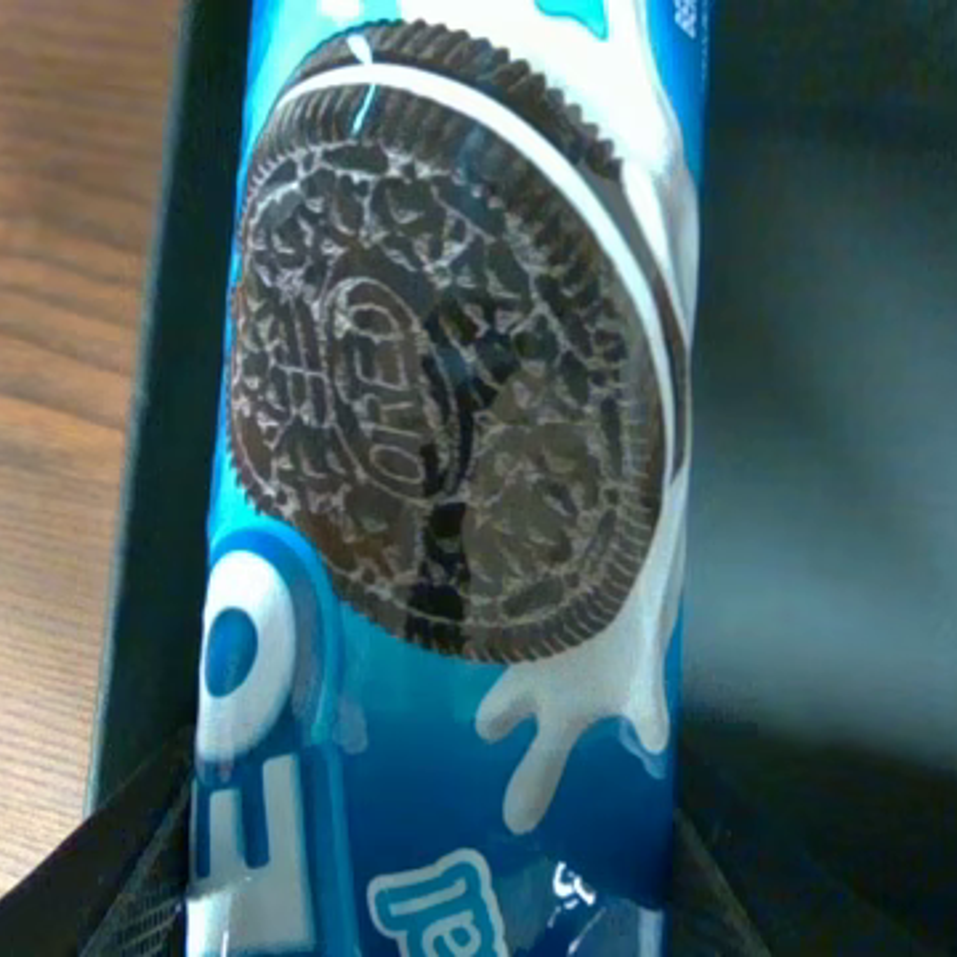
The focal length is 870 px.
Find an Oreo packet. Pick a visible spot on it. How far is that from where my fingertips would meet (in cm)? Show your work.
Where the fingertips would meet: at (407, 791), depth: about 9.5 cm
Oreo packet: at (437, 665), depth: about 6.6 cm
Forward = object depth - fingertip depth = 6.6 - 9.5 = -2.9 cm
Right of the fingertips: about 0.2 cm
Down from the fingertips: about -2.0 cm
Total distance = sqrt(forward^2 + right^2 + down^2) = sqrt((-2.9)^2 + 0.2^2 + (-2.0)^2) = 3.5 cm
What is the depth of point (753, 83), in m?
0.189
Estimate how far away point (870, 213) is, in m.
0.187
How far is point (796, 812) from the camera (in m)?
0.208
